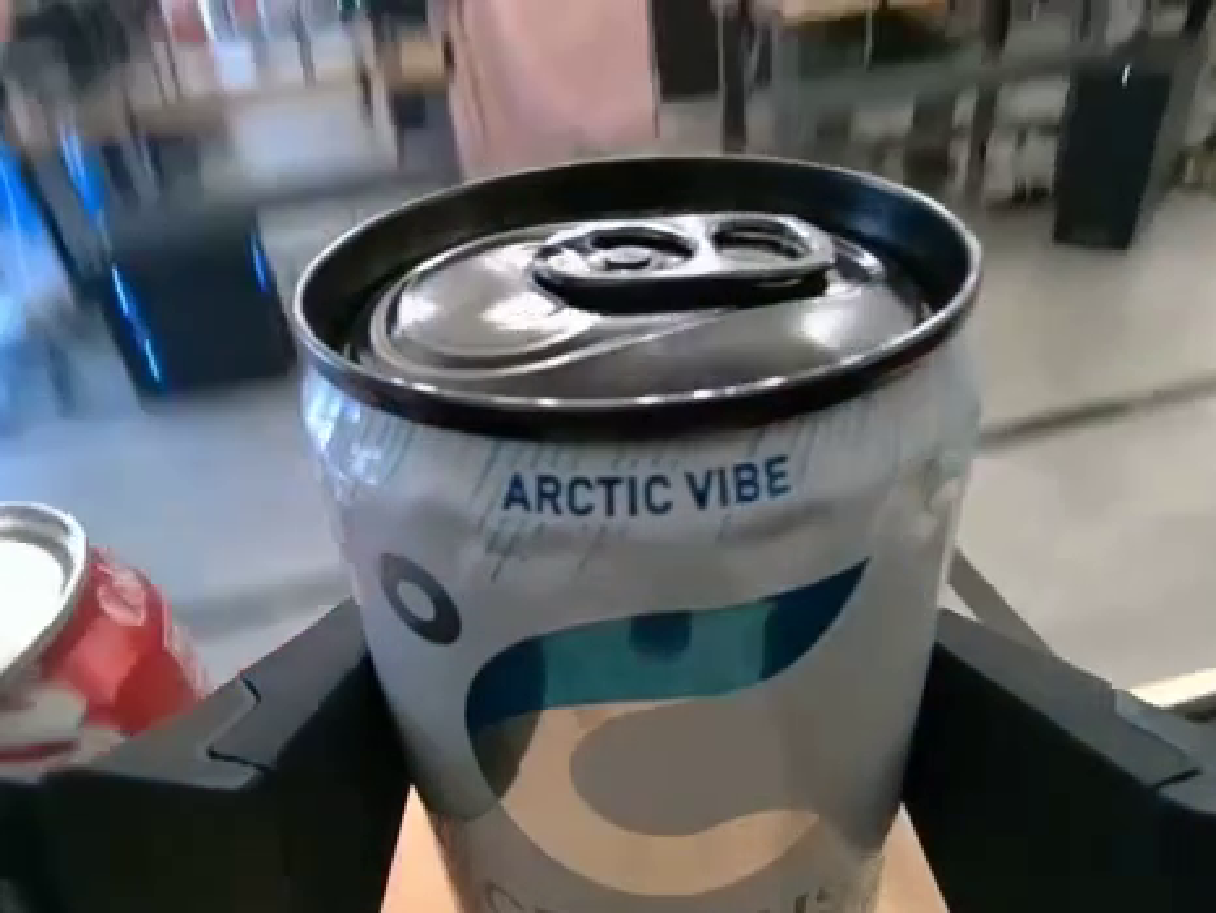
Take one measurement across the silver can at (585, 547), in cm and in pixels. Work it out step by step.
True span ≈ 5.0 cm
Edges: (343, 547), (951, 547)
Span in pixels = 951 − 343 = 608 px
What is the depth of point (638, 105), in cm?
409.6
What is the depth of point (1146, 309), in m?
2.492
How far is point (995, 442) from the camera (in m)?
2.053
